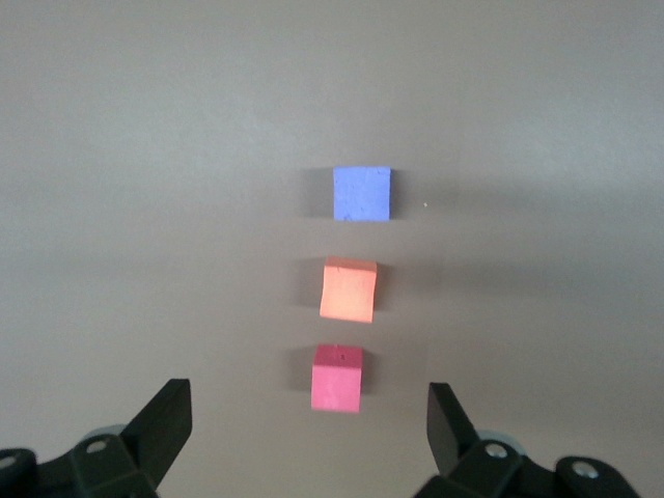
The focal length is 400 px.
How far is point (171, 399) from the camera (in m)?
0.132
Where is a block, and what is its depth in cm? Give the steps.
Pixel: (360, 186)
Endpoints: (334, 194), (389, 194)
Apparent size = 389 − 334 = 55 px
Physical size ≈ 6.0 cm
Distance from the camera = focal length × physical size / apparent size = 400 × 6.0 / 55 = 43.6 cm
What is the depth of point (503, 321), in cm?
52.3
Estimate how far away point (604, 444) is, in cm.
55.1
